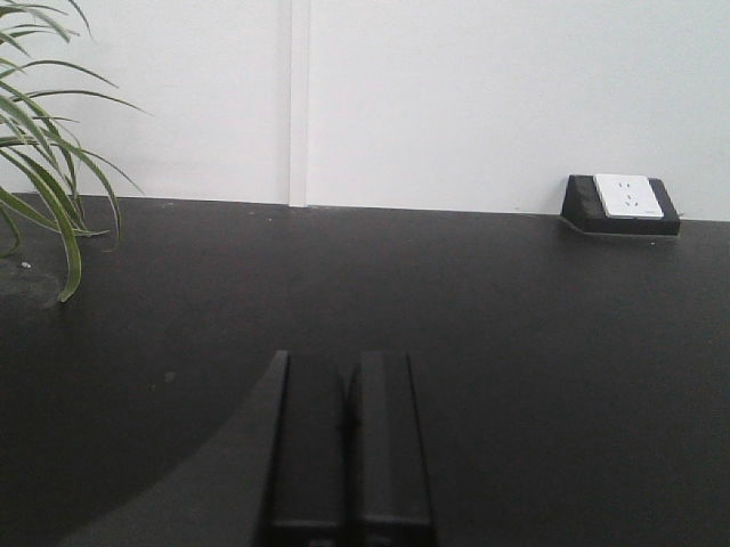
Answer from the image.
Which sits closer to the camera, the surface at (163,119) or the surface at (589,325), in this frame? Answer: the surface at (589,325)
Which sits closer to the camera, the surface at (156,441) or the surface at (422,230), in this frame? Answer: the surface at (156,441)
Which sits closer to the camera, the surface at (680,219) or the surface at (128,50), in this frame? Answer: the surface at (128,50)
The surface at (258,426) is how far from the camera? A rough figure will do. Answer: roughly 9 cm
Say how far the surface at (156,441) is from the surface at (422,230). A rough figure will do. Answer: roughly 51 cm
